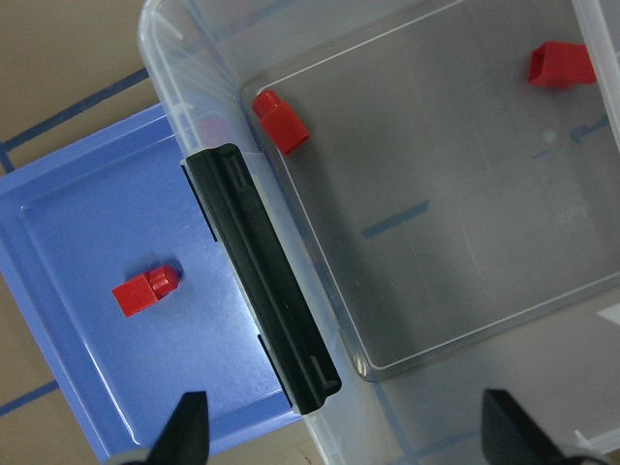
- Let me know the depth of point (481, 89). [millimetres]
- It's 432 mm away.
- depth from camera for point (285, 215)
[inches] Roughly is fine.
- 17 in.
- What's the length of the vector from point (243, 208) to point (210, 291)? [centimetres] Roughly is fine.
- That's roughly 20 cm.
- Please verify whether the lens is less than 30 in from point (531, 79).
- Yes.
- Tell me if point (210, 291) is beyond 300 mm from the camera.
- Yes.
